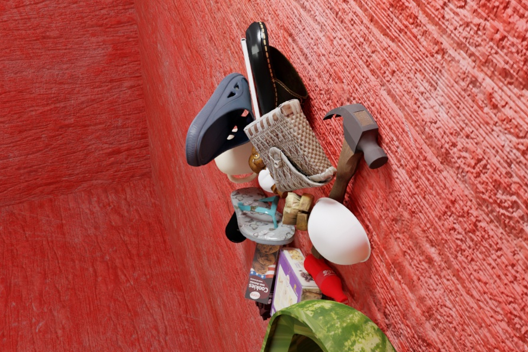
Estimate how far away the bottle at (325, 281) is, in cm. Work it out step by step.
Edge pixels: (308, 254), (344, 303)
Actual size parallel to the image plane ≈ 9.7 cm
Size in the image = √((344 − 308)² + (303 − 254)²) = 61 px
Focal length ≈ 550 px
Depth = focal length × actual size / size in the image = 550 × 9.7 / 61 = 87.5 cm
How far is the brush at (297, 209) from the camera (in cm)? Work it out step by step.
Edge pixels: (305, 193), (298, 229)
Actual size parallel to the image plane ≈ 5.9 cm
Size in the image = √((305 − 298)² + (229 − 193)²) = 37 px
Depth = focal length × actual size / size in the image = 550 × 5.9 / 37 = 87.7 cm
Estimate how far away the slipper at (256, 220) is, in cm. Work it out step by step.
Edge pixels: (232, 191), (281, 245)
Actual size parallel to the image plane ≈ 14.7 cm
Size in the image = √((281 − 232)² + (245 − 191)²) = 73 px
Depth = focal length × actual size / size in the image = 550 × 14.7 / 73 = 110.8 cm
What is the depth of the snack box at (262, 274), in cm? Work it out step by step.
Edge pixels: (267, 244), (257, 302)
Actual size parallel to the image plane ≈ 11.5 cm
Size in the image = √((267 − 257)² + (302 − 244)²) = 59 px
Depth = focal length × actual size / size in the image = 550 × 11.5 / 59 = 107.2 cm
